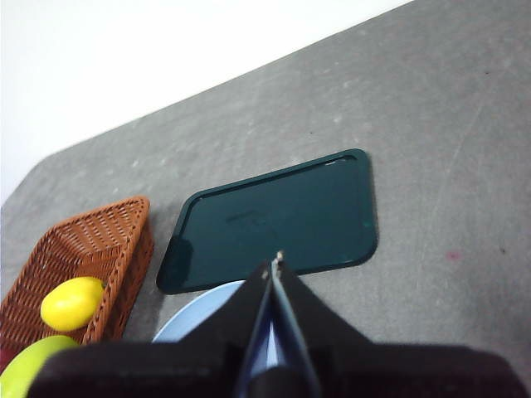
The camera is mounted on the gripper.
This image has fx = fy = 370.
Query: After a left-right mirror of this image, would the green apple sit in the right or left half?
Result: right
Query: If you rotated this photo by 180 degrees, would the green apple be the higher of the two, compared with the lemon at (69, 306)?
Result: yes
